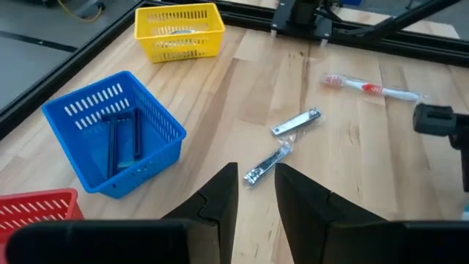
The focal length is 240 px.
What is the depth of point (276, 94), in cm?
39.7
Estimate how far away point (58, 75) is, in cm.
37.9
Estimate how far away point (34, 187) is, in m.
0.281
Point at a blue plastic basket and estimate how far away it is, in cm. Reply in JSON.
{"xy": [158, 120], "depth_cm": 31.3}
